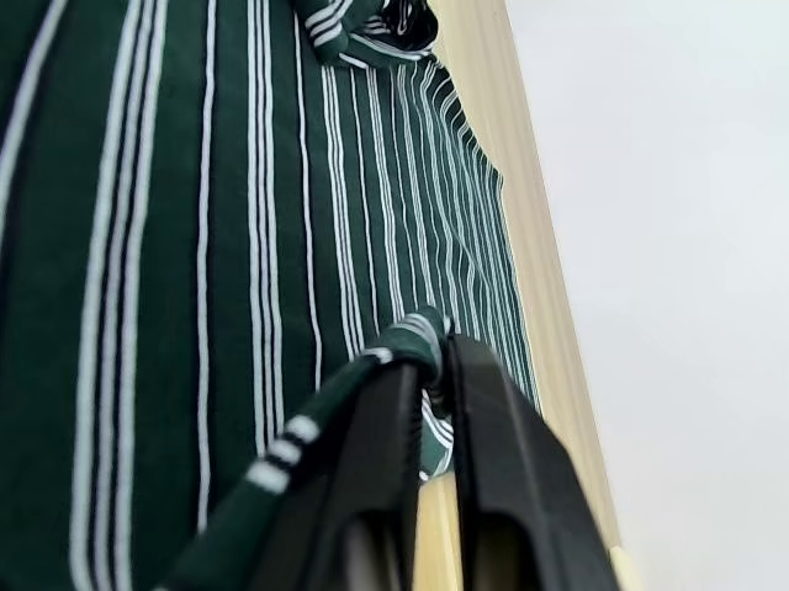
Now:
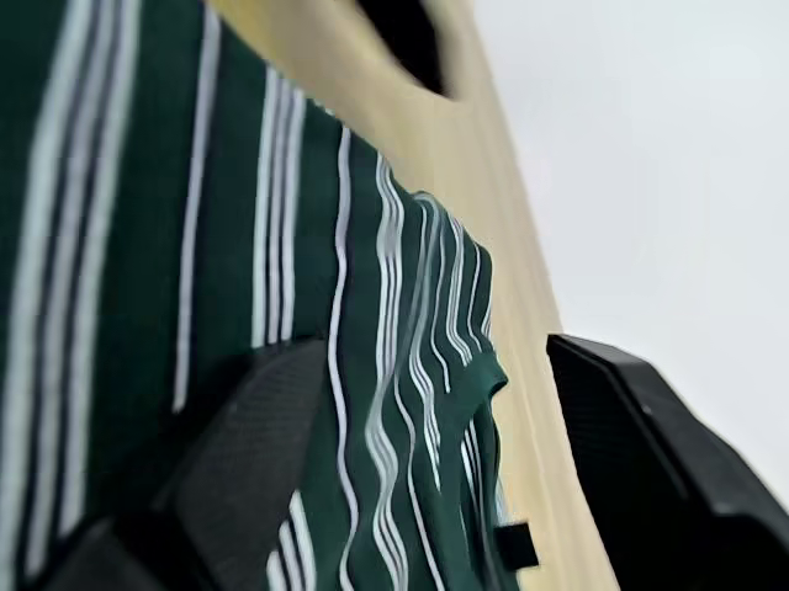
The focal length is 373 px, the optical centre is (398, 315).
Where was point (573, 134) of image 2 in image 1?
[539, 22]
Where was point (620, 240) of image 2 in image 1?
[573, 113]
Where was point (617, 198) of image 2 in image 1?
[572, 77]
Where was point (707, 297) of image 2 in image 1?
[635, 152]
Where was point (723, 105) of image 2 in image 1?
out of view
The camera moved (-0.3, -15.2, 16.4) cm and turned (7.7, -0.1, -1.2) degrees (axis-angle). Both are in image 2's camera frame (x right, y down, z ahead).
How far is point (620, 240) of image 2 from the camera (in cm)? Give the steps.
Same point in image 1: (573, 113)
Lens distortion: small
With the camera's turn undone = (573, 113) rotated by (-7.7, 0.1, 1.2) degrees = (567, 177)
Shift in y = 177 − 240 = -63 px
Pixels from centre = 177 − 315 = -138 px
Depth = (focal length × move down − pixels from centre × move ahead) ÷ shift = (373 × (-15.2) − (-138) × 16.4) ÷ (-63) = (-5669.6 − (-2263.2)) ÷ (-63) = -3406.4 ÷ (-63) = 54.1 cm
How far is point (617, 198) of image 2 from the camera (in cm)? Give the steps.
Same point in image 1: (572, 77)
Lens distortion: small
With the camera's turn undone = (572, 77) rotated by (-7.7, 0.1, 1.2) degrees = (565, 146)
Shift in x = 565 − 617 = -52 px
Pixels from centre = 565 − 398 = 167 px
Depth = (focal length × move right − pixels from centre × move ahead) ÷ shift = (373 × (-0.3) − 167 × 16.4) ÷ (-52) = (-111.9 − 2738.8) ÷ (-52) = -2850.7 ÷ (-52) = 54.8 cm
